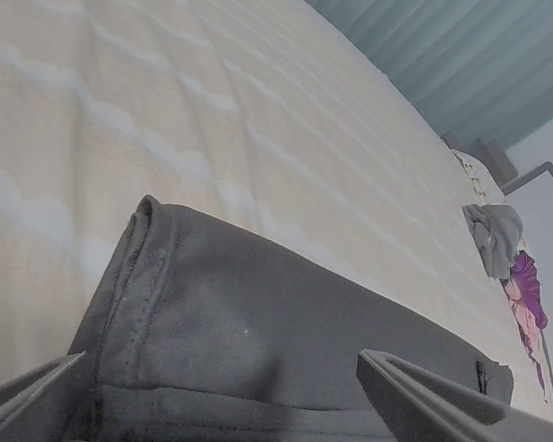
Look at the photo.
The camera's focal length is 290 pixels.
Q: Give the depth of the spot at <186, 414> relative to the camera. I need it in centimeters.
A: 8.7cm
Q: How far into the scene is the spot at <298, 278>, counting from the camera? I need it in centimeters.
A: 16.1cm
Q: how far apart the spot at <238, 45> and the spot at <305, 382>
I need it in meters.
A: 0.327m
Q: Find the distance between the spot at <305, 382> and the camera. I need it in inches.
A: 5.2in
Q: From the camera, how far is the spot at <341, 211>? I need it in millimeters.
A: 257mm
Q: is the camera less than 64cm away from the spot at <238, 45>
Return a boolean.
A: true
